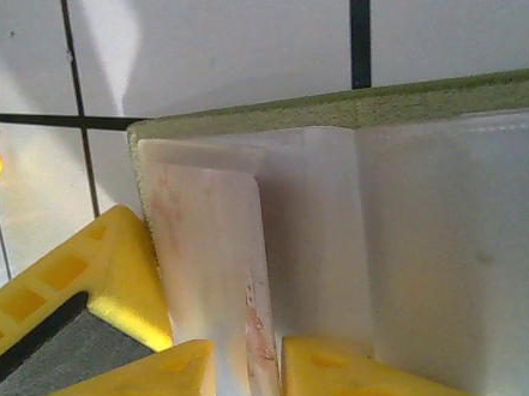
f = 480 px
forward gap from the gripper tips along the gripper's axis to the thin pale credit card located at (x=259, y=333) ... 7 mm
